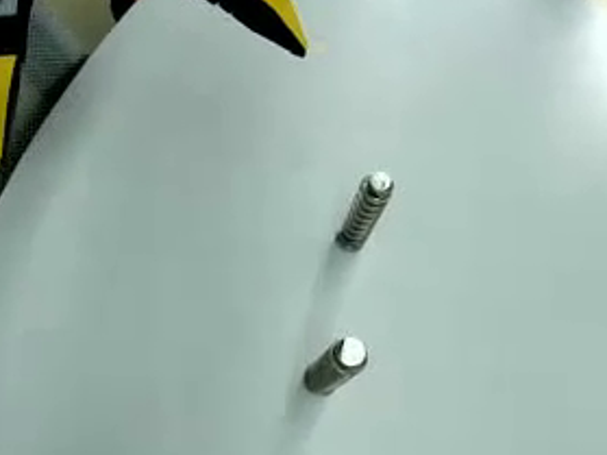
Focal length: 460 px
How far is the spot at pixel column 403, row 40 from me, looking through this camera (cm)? Roughly 37.5 centimetres.
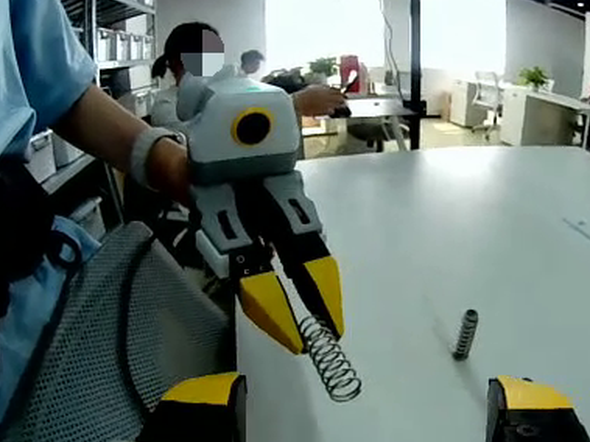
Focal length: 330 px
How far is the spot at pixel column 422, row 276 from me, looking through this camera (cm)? Roughly 38.6 centimetres.
